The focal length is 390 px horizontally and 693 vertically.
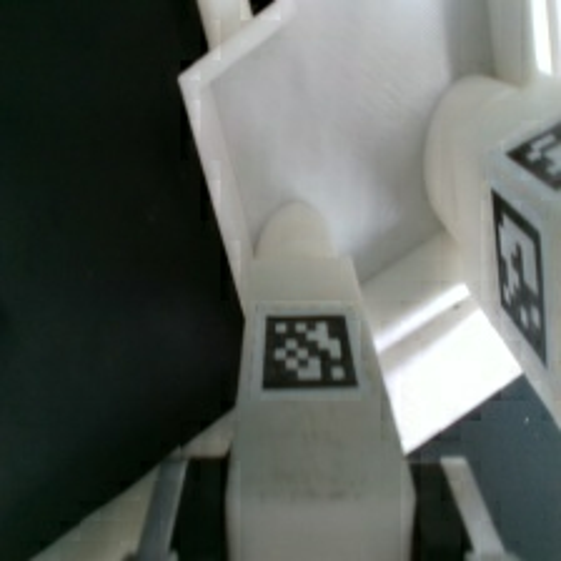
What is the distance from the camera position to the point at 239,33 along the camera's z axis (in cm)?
11.3

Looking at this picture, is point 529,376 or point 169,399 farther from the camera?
point 169,399

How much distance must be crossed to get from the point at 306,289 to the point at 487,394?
0.080m

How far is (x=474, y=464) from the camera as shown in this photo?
0.179m

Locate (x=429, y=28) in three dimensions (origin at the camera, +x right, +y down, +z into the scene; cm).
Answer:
(5.0, -4.8, 13.7)

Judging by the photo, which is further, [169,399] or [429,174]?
[169,399]

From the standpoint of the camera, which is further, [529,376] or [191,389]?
[191,389]

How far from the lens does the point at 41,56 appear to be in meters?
0.136

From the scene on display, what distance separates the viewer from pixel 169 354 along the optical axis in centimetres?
16.1

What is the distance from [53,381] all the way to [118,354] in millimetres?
28

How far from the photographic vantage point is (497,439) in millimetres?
177

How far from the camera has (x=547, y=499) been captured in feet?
0.605

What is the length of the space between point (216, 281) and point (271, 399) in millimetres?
86

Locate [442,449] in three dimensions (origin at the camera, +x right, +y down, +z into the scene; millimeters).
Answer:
(70, 43, 176)

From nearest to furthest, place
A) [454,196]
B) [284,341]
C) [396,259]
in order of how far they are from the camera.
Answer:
[284,341], [454,196], [396,259]

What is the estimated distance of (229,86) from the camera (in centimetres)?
13.9

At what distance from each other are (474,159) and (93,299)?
137 mm

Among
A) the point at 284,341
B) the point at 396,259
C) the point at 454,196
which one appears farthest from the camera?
the point at 396,259

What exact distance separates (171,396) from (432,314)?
0.341 feet

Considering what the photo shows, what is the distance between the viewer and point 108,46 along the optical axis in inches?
5.36

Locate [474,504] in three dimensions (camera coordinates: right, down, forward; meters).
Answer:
(0.034, 0.023, 0.072)

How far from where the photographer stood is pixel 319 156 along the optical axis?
0.477 ft

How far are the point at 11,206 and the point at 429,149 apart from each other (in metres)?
0.153
